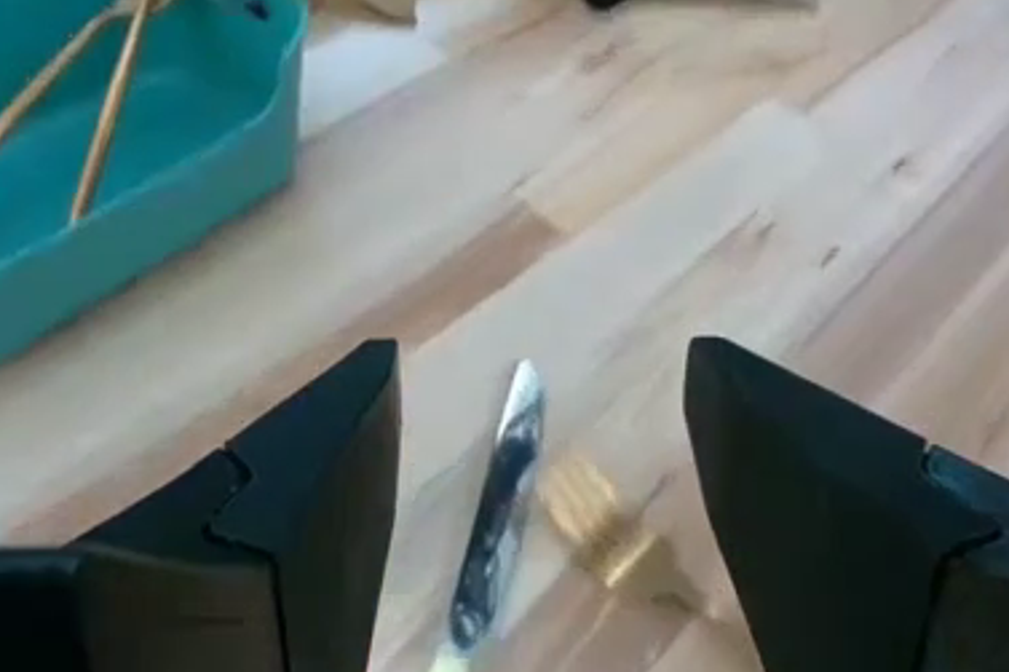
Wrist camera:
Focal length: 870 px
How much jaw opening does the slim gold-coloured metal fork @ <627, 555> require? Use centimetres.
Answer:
2 centimetres
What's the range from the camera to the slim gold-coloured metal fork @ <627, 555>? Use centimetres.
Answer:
27 centimetres
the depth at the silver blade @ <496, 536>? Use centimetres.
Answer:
27 centimetres
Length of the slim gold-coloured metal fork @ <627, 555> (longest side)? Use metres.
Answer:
0.06 metres
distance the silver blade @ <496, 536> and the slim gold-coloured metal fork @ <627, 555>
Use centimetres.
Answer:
4 centimetres
